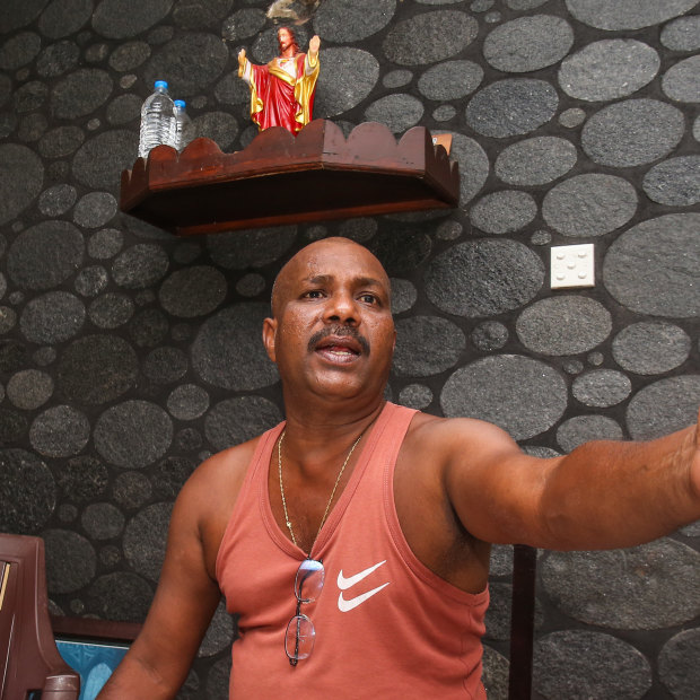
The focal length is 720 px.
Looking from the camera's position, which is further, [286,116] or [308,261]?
[286,116]

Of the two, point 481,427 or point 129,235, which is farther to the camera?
point 129,235

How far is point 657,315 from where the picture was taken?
5.59 ft

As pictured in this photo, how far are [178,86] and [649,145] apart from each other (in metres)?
1.52

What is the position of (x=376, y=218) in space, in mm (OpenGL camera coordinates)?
(75, 374, -2057)

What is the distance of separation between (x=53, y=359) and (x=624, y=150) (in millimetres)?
1835

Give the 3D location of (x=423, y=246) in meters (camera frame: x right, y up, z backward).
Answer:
(0.20, 0.28, -1.98)

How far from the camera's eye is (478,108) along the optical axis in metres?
2.02

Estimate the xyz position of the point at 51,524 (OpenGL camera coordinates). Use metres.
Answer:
(-0.93, -0.54, -2.25)

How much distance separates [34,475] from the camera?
2.31 meters

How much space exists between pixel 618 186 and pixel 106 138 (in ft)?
5.56

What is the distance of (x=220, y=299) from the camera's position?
219 cm

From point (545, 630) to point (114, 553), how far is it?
1.25 metres

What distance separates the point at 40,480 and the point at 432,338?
1.34 m

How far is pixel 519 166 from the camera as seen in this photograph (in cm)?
192

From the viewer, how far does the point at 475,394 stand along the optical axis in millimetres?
1837

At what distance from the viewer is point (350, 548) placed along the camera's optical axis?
114 centimetres

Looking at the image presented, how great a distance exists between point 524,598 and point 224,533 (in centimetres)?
54

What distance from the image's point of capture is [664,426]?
5.41ft

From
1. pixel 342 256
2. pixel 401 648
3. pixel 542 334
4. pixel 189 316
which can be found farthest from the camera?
pixel 189 316

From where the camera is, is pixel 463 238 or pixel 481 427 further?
pixel 463 238

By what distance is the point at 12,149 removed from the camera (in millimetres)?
2646

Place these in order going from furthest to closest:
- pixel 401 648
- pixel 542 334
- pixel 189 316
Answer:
1. pixel 189 316
2. pixel 542 334
3. pixel 401 648
